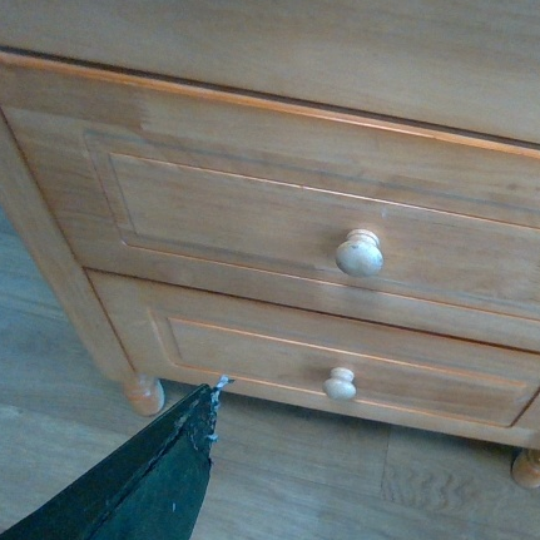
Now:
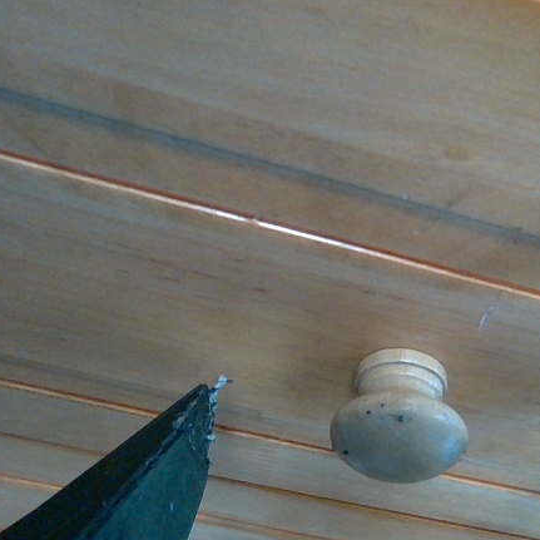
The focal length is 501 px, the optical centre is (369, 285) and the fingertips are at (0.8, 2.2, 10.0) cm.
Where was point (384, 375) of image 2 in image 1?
[352, 237]
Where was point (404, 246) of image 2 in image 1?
[350, 190]
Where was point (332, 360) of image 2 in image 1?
[336, 236]
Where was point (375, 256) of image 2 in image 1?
[342, 194]
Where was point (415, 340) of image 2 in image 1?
[363, 225]
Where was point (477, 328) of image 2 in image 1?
[383, 218]
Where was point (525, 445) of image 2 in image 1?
[421, 272]
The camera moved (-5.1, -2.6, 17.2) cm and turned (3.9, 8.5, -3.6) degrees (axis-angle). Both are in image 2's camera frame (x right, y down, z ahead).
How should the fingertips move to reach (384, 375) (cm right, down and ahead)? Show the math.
In image 1: (352, 237)
Lens distortion: small
With the camera's turn undone = (352, 237) rotated by (-3.9, -8.5, 3.6) degrees = (279, 267)
Disparity in y = 267 - 375 = -108 px
Pixels from centre = 267 - 285 = -18 px
Depth = (focal length * move down - pixels from centre * move ahead) / disparity = (501 * (-2.6) - (-18) * 17.2) / (-108) = (-1302.6 - (-309.6)) / (-108) = -993 / (-108) = 9.2 cm
Right of the camera = (x - centre x) * depth / focal length = (384 - 369) * 9.2 / 501 = 0.3 cm
Down from the camera = (y - centre y) * depth / focal length = (375 - 285) * 9.2 / 501 = 1.7 cm
Offset = (right, down, depth) - fingertips = (0.3, 1.7, 9.2) - (0.8, 2.2, 10.0) = (-0.5, -0.5, -0.8) cm
If I closed now, would that point be between the fingertips? yes
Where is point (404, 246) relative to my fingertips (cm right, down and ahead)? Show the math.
In image 1: (350, 190)
Lens distortion: small
With the camera's turn undone = (350, 190) rotated by (-3.9, -8.5, 3.6) degrees = (280, 220)
Disparity in x = 280 - 404 = -124 px
Pixels from centre = 280 - 369 = -89 px
Depth = (focal length * move right - pixels from centre * move ahead) / disparity = (501 * (-5.1) - (-89) * 17.2) / (-124) = (-2555.1 - (-1530.8)) / (-124) = -1024.3 / (-124) = 8.3 cm
Right of the camera = (x - centre x) * depth / focal length = (404 - 369) * 8.3 / 501 = 0.6 cm
Down from the camera = (y - centre y) * depth / focal length = (246 - 285) * 8.3 / 501 = -0.6 cm
Offset = (right, down, depth) - fingertips = (0.6, -0.6, 8.3) - (0.8, 2.2, 10.0) = (-0.2, -2.8, -1.7) cm
If I closed now, would that point be between the fingertips? no
